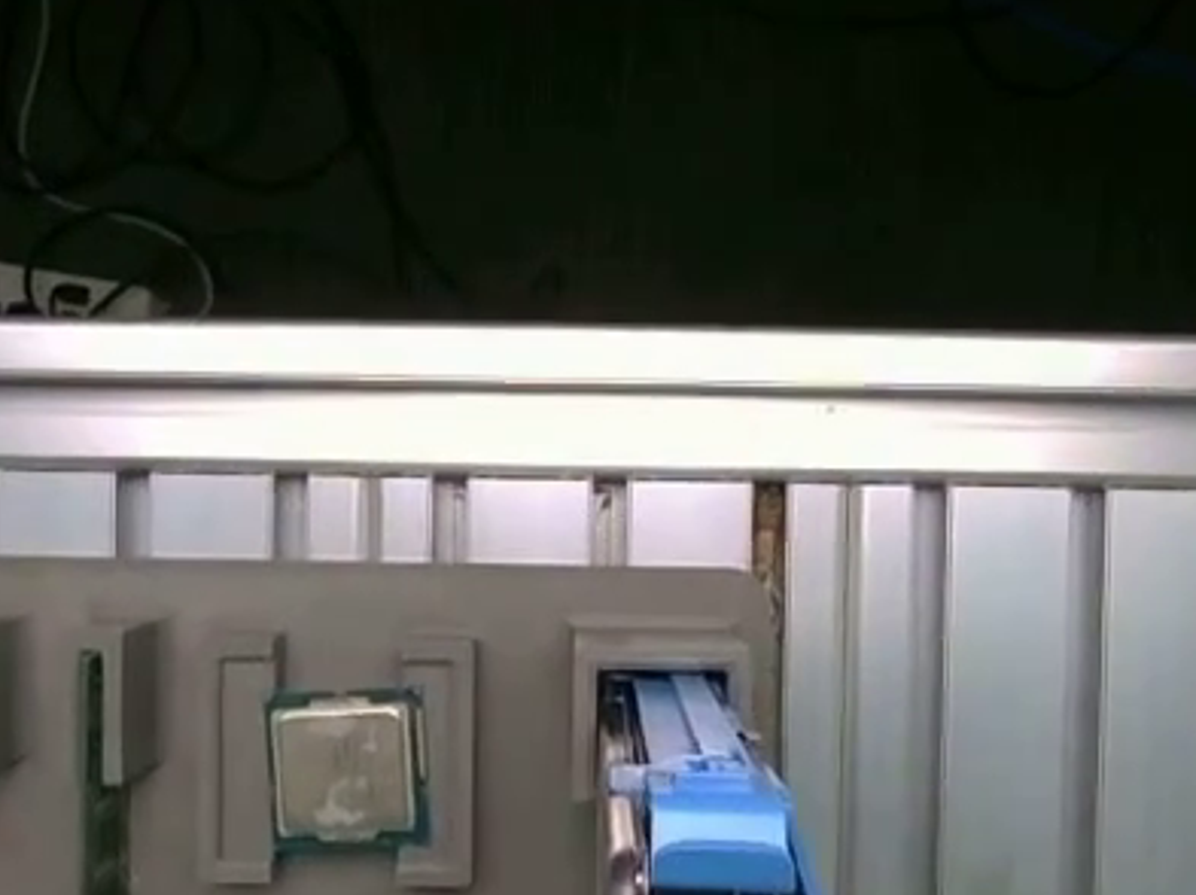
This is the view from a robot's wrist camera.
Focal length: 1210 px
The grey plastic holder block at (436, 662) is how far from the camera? 0.284 m
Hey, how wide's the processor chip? 0.036 m
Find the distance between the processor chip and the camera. 0.280 m
